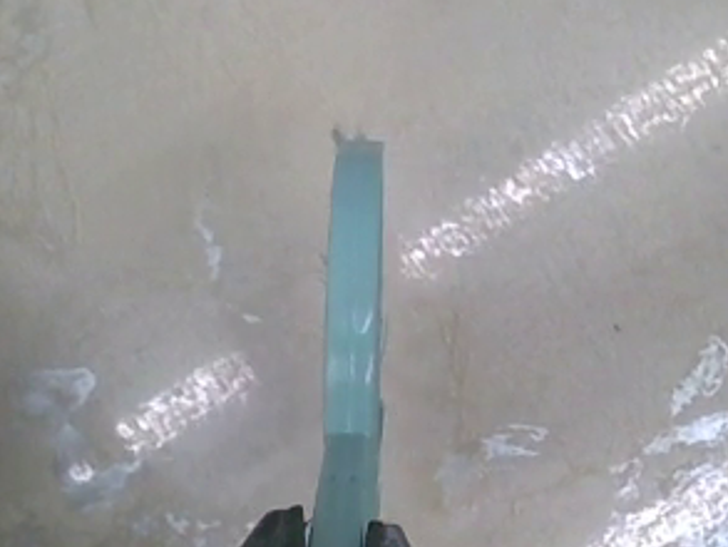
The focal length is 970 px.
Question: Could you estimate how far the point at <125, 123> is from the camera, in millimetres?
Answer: 371 millimetres

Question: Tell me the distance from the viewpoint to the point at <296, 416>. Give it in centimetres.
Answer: 36.4 centimetres

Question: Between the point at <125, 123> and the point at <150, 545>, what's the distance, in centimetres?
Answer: 16.0 centimetres

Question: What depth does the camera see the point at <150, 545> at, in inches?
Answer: 14.4 inches

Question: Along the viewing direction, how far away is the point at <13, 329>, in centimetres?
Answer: 37.1 centimetres

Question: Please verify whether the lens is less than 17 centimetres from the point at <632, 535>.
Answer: nope

